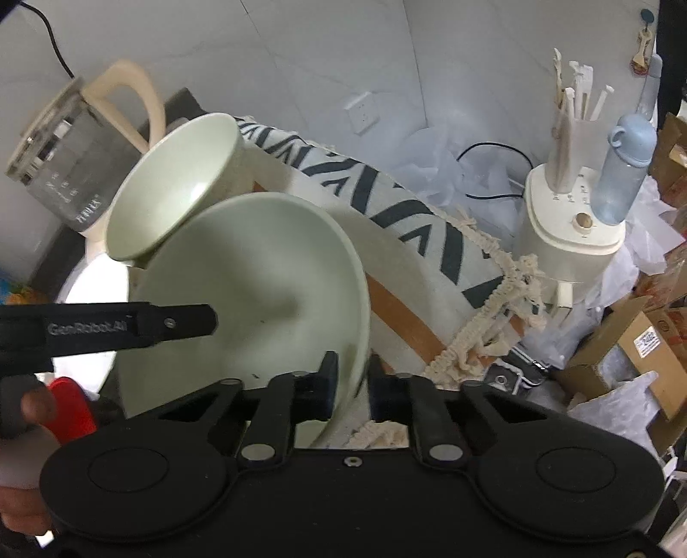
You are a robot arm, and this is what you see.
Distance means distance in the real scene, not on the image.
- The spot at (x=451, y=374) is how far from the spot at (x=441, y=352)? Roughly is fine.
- 17 millimetres
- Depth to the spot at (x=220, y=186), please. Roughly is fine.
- 190 millimetres
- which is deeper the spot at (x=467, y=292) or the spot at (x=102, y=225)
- The spot at (x=102, y=225)
